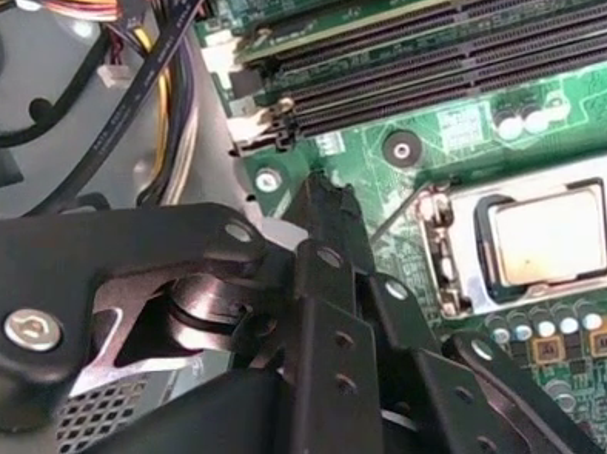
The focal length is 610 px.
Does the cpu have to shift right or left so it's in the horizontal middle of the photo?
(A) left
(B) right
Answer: A
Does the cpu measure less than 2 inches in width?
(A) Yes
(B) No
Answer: A
